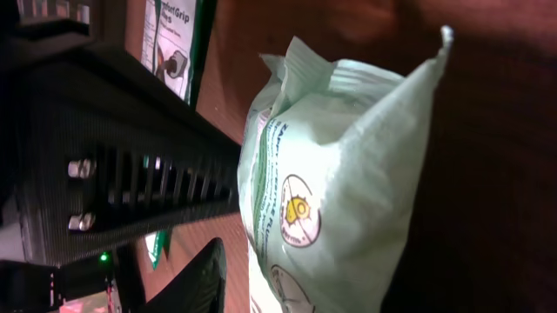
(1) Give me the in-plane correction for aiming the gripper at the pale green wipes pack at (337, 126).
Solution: right: 2 cm, then up: 5 cm
